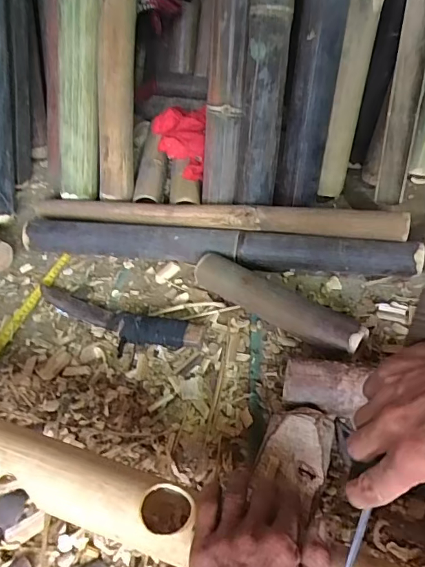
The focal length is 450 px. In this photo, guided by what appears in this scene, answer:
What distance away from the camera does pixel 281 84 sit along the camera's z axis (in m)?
0.655

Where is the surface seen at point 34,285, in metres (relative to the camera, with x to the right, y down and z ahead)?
(-0.298, 0.003, 0.745)

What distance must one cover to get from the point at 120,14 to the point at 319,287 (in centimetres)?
53.0

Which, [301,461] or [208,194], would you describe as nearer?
[301,461]

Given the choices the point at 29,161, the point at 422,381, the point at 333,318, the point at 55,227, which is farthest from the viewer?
the point at 29,161

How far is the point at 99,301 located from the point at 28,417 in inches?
7.91

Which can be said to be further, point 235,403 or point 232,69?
point 232,69

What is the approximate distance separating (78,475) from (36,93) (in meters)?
0.772

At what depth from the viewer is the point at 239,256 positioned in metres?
0.706

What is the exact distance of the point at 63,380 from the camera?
2.026 ft

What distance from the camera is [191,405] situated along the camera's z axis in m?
0.579

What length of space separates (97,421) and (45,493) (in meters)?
0.155

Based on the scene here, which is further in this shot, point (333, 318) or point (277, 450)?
point (333, 318)

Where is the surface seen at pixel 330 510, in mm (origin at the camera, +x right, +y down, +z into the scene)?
(129, 249, 488)

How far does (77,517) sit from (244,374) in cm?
27.3

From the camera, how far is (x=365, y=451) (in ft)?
1.083

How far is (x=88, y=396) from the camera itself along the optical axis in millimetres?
600

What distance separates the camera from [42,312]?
0.704 metres

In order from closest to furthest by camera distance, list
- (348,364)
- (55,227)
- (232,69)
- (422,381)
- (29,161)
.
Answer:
1. (422,381)
2. (348,364)
3. (232,69)
4. (55,227)
5. (29,161)

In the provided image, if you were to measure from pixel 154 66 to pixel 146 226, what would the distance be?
48.4 centimetres

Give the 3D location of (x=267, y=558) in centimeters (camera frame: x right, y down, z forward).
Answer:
(4.3, 21.3, 34.5)

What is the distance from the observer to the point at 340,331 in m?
0.579

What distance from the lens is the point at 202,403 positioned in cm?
58.1
